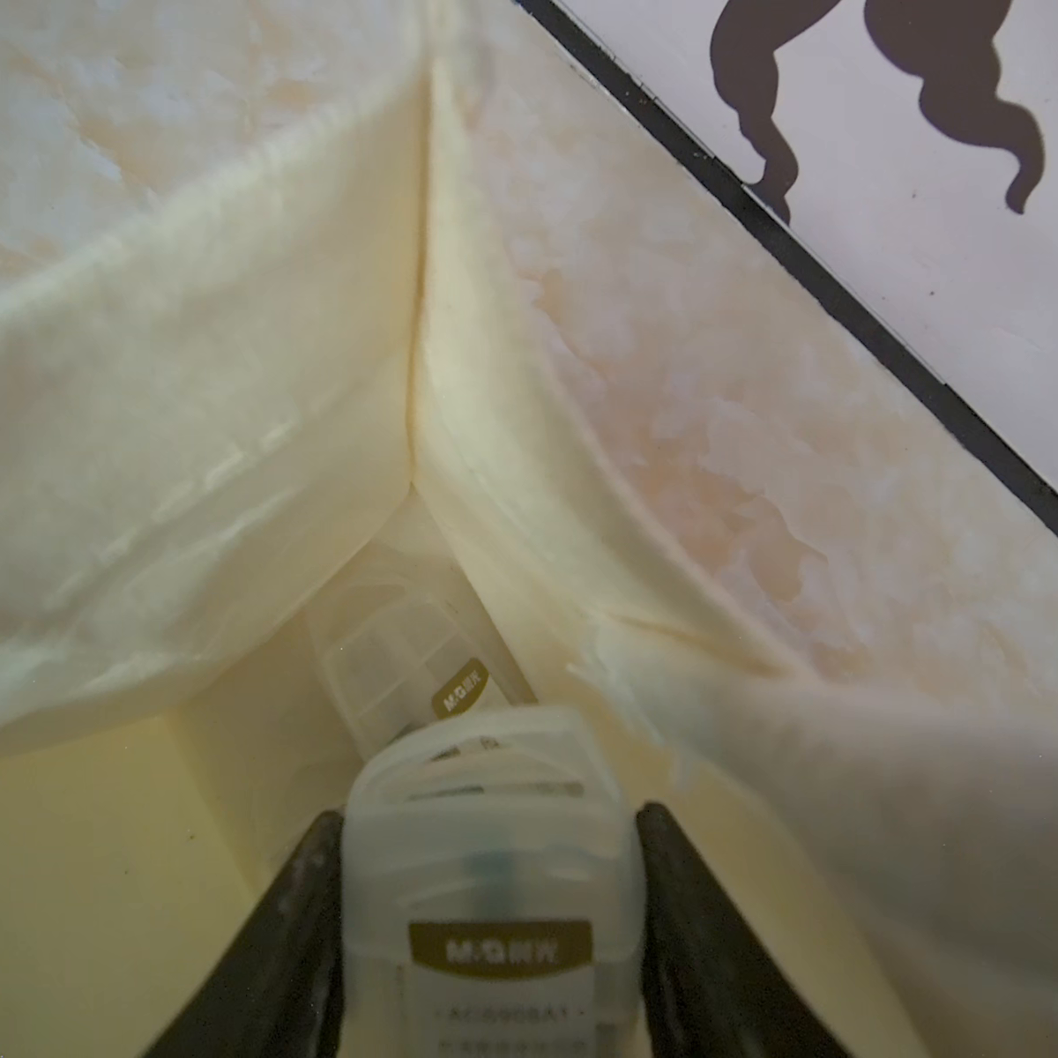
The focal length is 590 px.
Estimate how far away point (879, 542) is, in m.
0.231
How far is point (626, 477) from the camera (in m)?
0.210
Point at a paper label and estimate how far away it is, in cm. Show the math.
Pixel: (502, 979)
Edge pixels: (407, 989), (593, 989)
Span in pixels = 593 - 407 = 186 px
True span: about 2.2 cm
Distance from the camera = focal length * true span / span in pixels = 590 * 2.2 / 186 = 7.0 cm
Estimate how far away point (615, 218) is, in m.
0.233
